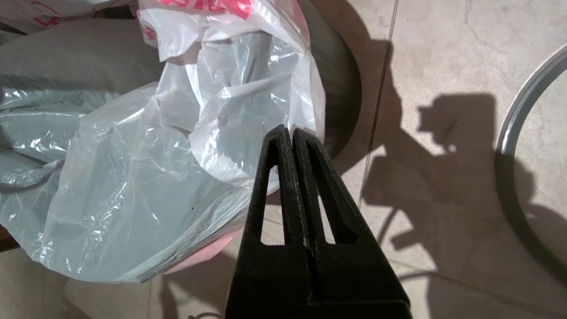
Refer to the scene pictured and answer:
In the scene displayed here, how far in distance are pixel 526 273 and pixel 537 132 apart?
12.9 cm

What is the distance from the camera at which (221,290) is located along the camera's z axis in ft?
1.597

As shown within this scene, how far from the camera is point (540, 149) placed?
0.314 m

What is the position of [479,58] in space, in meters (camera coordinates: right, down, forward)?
(0.185, -0.095, 0.329)

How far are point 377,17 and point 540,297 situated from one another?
1.017ft

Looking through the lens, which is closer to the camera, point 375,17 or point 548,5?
point 548,5

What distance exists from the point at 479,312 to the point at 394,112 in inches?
8.40

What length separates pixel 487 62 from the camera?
326 mm

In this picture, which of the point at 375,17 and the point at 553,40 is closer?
the point at 553,40

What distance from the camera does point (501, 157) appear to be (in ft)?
1.069

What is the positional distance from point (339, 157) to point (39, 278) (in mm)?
708

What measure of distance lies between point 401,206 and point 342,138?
96 mm

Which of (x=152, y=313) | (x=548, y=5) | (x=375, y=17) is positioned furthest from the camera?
(x=152, y=313)

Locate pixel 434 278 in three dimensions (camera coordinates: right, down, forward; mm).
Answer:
(154, 122, 360)

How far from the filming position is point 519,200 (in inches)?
12.73

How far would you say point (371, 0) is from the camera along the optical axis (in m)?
0.367

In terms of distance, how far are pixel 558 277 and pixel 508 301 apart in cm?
4.7

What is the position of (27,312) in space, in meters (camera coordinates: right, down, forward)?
(-0.572, 0.343, 0.734)

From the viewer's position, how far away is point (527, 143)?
12.49 inches

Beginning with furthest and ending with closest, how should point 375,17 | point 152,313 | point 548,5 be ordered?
1. point 152,313
2. point 375,17
3. point 548,5

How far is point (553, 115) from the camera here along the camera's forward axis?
30.8 cm

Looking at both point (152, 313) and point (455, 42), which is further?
point (152, 313)

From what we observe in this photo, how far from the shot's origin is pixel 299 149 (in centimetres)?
11.3
